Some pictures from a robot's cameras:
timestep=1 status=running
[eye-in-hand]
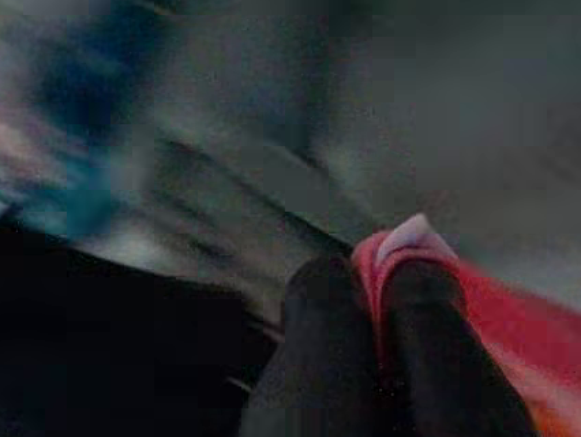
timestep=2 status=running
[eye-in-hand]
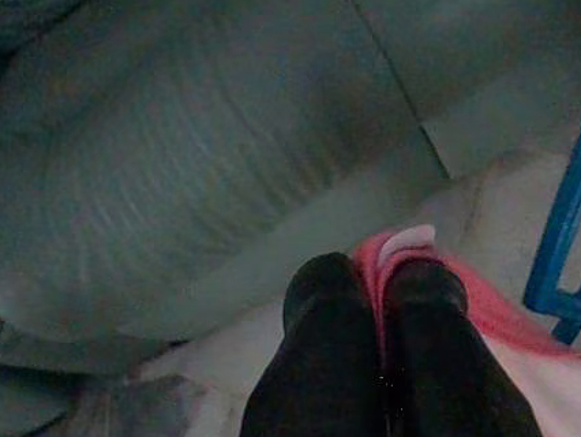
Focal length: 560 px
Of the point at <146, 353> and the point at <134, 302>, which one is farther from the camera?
The point at <146, 353>.
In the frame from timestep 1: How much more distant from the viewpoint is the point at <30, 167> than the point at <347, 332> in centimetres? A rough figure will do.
90 centimeters.
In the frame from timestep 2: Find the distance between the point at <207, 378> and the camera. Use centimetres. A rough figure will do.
92 centimeters.
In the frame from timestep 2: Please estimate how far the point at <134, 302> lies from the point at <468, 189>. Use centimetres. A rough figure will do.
49 centimeters.
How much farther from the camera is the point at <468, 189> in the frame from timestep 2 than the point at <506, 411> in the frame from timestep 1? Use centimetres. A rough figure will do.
75 centimeters.
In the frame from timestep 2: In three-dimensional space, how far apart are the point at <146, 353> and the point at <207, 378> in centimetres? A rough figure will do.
11 centimeters.
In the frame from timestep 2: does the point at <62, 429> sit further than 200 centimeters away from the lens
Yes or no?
No.
